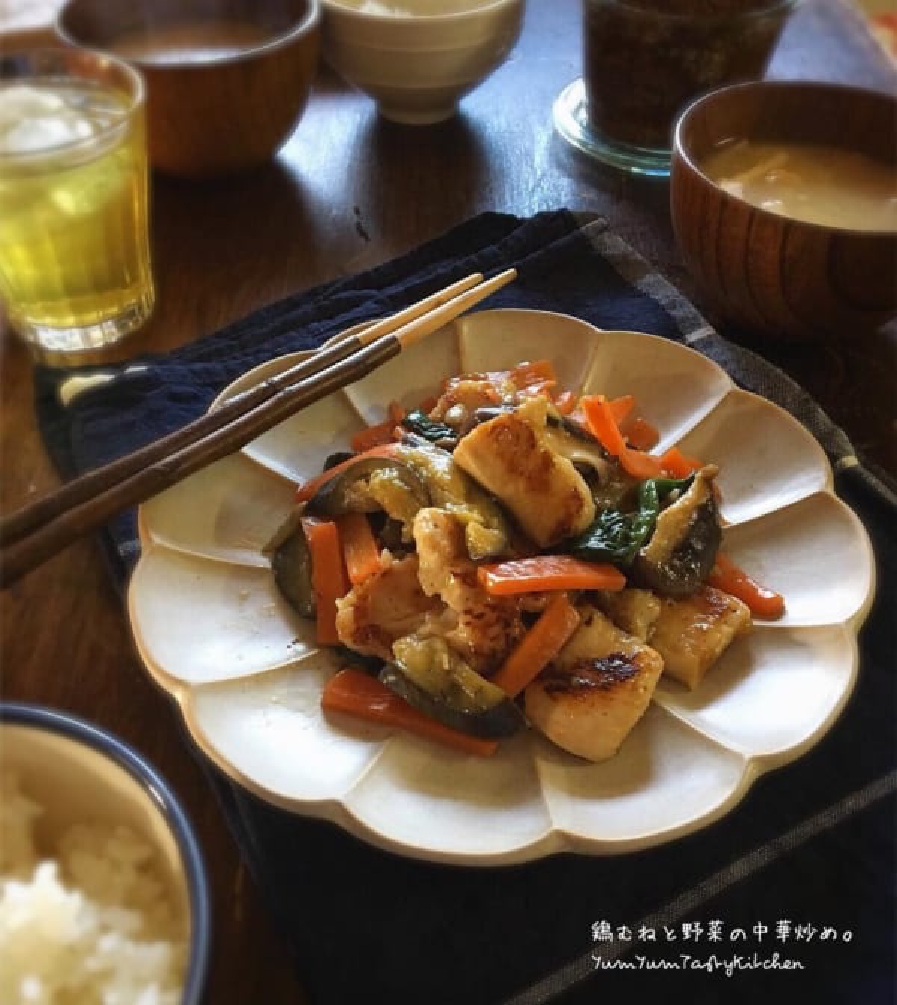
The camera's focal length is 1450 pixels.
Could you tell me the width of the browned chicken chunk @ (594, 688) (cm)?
3.1 centimetres
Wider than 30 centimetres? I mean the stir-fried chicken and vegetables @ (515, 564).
no
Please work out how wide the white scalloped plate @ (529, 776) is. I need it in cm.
22.8 centimetres
